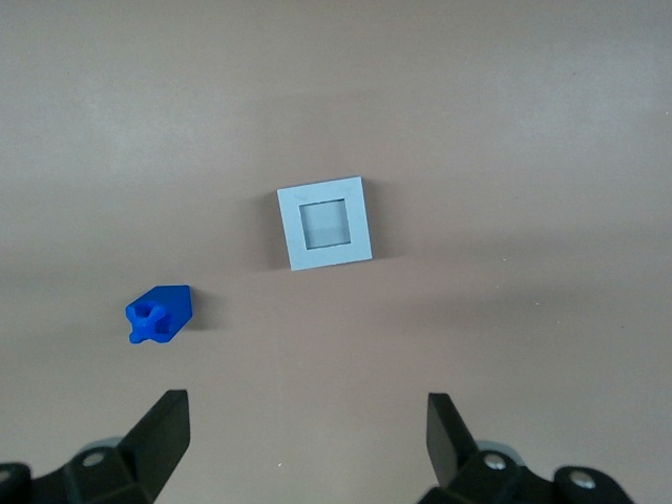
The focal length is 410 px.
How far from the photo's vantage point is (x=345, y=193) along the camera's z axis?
1.430ft

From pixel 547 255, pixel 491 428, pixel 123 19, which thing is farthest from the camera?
pixel 491 428

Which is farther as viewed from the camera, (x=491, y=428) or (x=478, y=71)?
(x=491, y=428)

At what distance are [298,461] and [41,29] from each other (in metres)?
0.639

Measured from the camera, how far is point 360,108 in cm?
48.9

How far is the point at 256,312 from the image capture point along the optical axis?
53.6cm

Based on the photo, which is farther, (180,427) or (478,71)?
(478,71)

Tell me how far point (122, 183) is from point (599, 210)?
60.8 centimetres

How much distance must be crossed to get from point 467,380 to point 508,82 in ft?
1.292

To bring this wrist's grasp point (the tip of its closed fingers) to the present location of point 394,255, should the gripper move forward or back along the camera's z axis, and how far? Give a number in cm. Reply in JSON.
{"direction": "forward", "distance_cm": 37.0}

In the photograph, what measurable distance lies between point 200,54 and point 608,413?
28.76 inches

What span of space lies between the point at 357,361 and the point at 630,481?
45.8cm

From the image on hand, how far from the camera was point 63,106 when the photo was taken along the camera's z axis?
480mm

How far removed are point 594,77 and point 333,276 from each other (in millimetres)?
405

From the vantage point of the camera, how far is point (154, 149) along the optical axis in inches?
19.39

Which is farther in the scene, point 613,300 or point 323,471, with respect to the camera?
point 323,471

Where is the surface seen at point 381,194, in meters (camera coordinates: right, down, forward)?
(0.051, -0.073, 0.510)

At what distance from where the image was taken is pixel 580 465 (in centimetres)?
59.5

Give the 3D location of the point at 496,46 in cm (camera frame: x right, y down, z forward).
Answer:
(18.5, -24.6, 47.9)

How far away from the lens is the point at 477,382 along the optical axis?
564 mm

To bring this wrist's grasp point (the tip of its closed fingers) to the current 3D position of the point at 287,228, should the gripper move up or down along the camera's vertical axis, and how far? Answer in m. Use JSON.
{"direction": "up", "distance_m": 0.080}

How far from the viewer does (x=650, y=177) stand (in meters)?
0.513

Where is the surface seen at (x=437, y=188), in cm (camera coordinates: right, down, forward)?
(12.2, -8.1, 51.0)

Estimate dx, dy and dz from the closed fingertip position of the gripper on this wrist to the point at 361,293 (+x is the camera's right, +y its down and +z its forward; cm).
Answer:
(3.7, 0.1, 38.0)

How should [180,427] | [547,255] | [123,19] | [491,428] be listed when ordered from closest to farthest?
[180,427], [123,19], [547,255], [491,428]

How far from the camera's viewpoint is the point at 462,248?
525 mm

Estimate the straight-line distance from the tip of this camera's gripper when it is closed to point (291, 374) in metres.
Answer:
0.420
